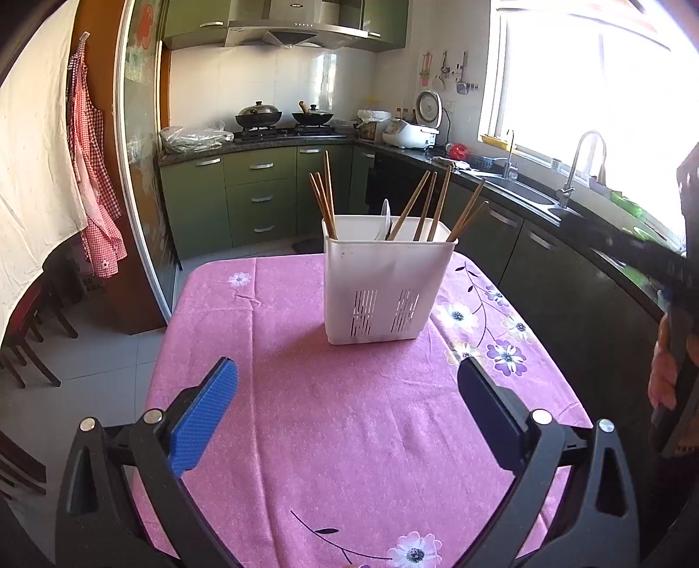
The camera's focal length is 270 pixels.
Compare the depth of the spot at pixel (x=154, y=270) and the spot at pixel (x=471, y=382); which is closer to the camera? spot at pixel (x=471, y=382)
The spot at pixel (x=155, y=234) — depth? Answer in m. 1.155
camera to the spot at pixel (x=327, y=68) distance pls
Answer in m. 1.664
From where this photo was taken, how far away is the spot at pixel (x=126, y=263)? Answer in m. 0.890
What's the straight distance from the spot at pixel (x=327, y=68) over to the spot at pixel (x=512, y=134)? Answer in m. 1.555
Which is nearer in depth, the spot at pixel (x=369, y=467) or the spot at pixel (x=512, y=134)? spot at pixel (x=369, y=467)
